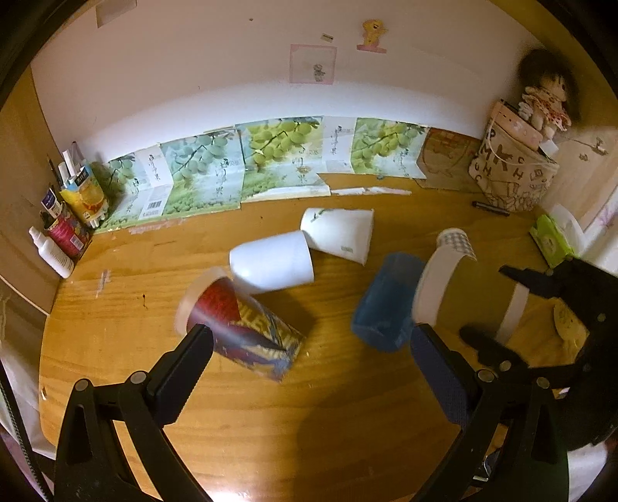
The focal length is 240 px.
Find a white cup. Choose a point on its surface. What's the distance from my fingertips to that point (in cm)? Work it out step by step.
Where the fingertips would meet: at (309, 319), depth ≈ 13.1 cm
White cup: at (340, 232), depth ≈ 27.6 cm
Forward = object depth - fingertip depth = 27.6 - 13.1 = 14.5 cm
Right of the fingertips ≈ 3.6 cm
Down from the fingertips ≈ -6.4 cm
Straight-line distance = sqrt(forward^2 + right^2 + down^2) = sqrt(14.5^2 + 3.6^2 + (-6.4)^2) = 16.3 cm
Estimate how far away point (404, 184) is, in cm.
42.3
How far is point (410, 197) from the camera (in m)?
0.400
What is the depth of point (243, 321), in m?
0.198
